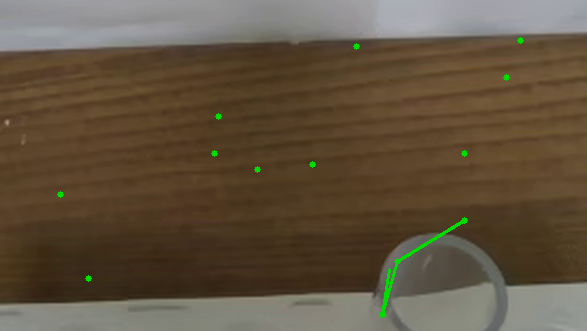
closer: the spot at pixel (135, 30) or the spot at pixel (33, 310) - The spot at pixel (33, 310)
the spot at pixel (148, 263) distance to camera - 24cm
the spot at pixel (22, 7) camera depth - 27cm
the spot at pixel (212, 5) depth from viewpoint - 28cm
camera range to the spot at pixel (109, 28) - 28cm
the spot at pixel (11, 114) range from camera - 27cm
